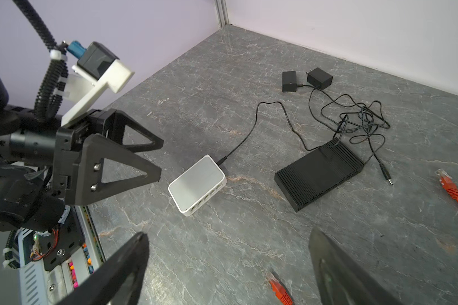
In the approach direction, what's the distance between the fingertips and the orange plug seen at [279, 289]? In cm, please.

8.5 cm

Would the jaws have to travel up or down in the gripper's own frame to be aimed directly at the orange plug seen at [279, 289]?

down

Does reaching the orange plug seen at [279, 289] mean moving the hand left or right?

right

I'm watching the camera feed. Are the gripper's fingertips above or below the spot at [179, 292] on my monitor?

above

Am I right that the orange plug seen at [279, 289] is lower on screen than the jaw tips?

yes

